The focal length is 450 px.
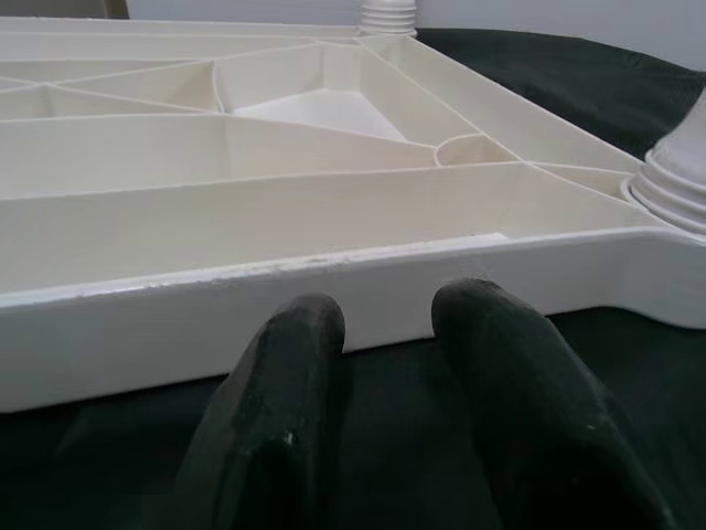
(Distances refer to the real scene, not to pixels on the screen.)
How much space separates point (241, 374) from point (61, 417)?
0.238 feet

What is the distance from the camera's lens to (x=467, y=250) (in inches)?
4.39

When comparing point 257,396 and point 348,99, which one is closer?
point 257,396

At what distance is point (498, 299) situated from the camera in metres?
0.08

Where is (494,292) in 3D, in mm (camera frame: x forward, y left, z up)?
(84, -27, -6)

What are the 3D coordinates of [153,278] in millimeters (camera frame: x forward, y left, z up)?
(96, 43, -4)

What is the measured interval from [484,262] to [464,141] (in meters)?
0.10

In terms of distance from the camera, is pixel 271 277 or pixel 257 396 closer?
pixel 257 396

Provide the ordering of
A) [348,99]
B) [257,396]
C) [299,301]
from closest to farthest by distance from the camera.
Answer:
[257,396] → [299,301] → [348,99]

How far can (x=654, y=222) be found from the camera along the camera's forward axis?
133 millimetres

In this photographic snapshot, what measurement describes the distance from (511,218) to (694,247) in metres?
0.06

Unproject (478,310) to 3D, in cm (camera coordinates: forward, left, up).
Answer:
(8.1, -2.3, -0.9)

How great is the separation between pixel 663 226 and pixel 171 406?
14.7 centimetres

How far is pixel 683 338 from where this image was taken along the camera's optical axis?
0.14 m

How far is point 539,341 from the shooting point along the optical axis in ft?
0.23

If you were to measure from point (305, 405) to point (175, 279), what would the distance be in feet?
0.16

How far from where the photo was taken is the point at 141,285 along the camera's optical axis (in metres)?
0.09

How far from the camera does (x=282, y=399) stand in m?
0.06

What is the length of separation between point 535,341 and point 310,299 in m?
0.04

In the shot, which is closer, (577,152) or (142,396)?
(142,396)

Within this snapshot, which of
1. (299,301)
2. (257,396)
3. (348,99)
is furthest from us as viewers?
(348,99)

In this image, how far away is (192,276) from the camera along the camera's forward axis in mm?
96

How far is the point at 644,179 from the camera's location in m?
0.15
